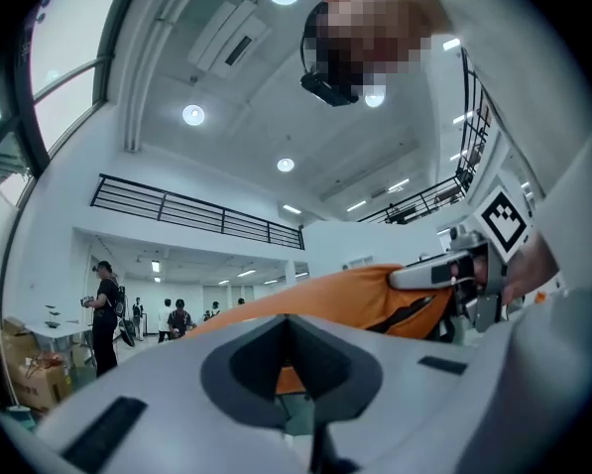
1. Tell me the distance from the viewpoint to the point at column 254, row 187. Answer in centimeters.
About 477.5 cm.
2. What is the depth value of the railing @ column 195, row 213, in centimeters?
About 307.6 cm.
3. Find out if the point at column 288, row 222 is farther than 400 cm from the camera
Yep.
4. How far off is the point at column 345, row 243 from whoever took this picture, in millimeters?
About 4279 mm.
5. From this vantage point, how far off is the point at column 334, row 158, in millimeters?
About 5646 mm.
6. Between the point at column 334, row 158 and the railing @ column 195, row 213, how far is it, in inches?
About 212.5 in.
